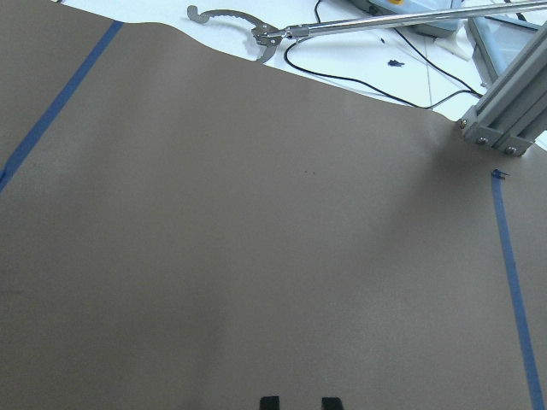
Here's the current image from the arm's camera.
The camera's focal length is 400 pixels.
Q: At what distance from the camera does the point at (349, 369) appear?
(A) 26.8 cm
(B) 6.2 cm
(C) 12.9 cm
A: (A) 26.8 cm
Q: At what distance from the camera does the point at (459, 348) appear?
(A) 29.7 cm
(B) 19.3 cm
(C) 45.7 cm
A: (A) 29.7 cm
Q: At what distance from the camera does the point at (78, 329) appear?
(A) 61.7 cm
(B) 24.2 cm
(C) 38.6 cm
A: (B) 24.2 cm
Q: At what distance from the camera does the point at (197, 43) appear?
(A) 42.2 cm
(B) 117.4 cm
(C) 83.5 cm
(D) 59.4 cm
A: (A) 42.2 cm
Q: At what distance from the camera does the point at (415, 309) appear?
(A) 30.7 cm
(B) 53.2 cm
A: (A) 30.7 cm
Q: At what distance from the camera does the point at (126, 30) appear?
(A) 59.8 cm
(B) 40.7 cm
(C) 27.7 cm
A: (B) 40.7 cm
